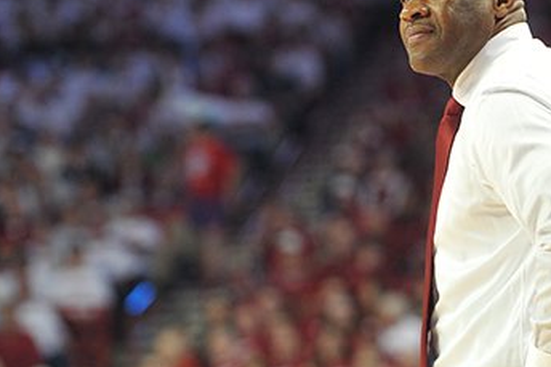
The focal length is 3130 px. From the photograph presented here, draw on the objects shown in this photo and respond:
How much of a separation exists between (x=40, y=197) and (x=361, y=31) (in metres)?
7.49

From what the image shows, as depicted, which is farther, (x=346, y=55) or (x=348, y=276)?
(x=346, y=55)

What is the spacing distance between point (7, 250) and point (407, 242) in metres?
3.21

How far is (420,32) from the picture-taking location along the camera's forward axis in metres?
5.36

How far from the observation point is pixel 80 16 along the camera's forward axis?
3203 cm

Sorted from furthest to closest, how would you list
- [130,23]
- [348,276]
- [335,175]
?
[130,23], [335,175], [348,276]

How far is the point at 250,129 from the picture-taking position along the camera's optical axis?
2800 cm

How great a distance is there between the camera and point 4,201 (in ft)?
83.8

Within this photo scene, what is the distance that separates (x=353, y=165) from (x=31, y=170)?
2.70 meters

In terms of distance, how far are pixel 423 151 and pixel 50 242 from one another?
10.5 feet

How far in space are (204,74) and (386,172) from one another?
5.23 metres

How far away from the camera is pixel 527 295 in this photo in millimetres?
5065

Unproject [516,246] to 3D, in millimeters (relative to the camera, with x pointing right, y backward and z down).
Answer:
(394, -5113, 102)

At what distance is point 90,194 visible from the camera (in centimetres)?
2562

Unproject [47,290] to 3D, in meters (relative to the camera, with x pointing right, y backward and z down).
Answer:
(-1.72, -23.69, 0.81)

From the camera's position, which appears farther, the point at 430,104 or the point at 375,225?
the point at 430,104

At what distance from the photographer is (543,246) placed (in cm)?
478

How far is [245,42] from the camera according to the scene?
102ft

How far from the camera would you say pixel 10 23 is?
31.7 meters

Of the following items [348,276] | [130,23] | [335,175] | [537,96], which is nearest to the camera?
[537,96]

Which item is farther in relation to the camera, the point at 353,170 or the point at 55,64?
the point at 55,64

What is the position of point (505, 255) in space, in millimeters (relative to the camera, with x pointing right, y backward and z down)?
(377, -5136, 118)

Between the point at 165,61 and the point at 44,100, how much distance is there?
158cm
